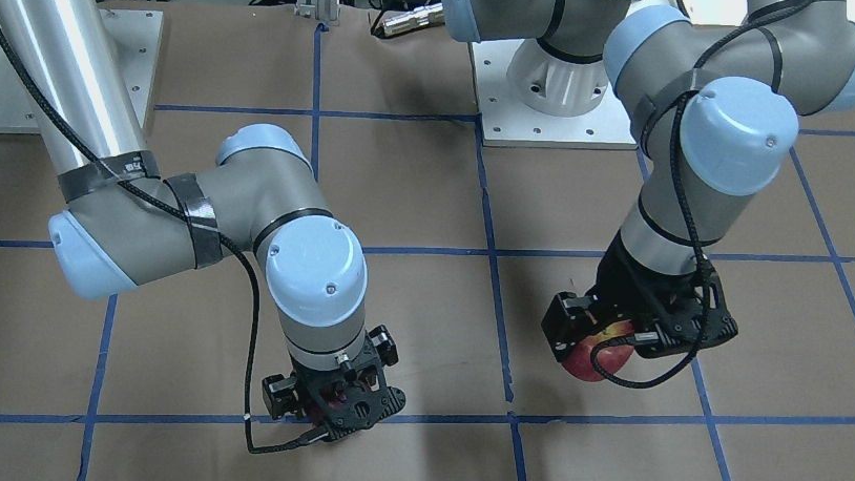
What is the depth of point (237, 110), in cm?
108.9
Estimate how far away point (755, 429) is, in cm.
86.8
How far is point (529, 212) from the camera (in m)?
1.024
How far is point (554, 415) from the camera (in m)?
0.870
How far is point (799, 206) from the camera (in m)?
1.044
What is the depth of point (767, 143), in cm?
49.9
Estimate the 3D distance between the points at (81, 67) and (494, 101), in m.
0.688
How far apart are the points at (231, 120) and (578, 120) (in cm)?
51.4
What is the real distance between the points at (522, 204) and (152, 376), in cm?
54.8
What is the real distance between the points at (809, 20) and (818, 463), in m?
0.521
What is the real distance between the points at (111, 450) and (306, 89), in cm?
59.9
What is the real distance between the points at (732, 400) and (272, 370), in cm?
56.0
